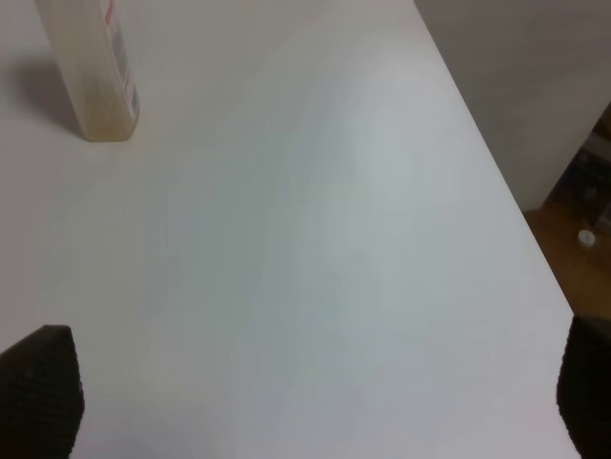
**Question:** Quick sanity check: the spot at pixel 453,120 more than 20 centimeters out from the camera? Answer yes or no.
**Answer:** Yes.

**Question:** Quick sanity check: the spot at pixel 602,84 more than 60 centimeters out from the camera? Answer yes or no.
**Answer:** Yes.

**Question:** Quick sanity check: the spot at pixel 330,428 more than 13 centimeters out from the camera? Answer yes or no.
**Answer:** Yes.

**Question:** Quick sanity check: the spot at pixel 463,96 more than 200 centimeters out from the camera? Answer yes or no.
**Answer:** No.

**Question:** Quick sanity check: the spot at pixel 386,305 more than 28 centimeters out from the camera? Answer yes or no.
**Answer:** Yes.

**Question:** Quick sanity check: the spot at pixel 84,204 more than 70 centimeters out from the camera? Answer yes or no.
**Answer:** No.

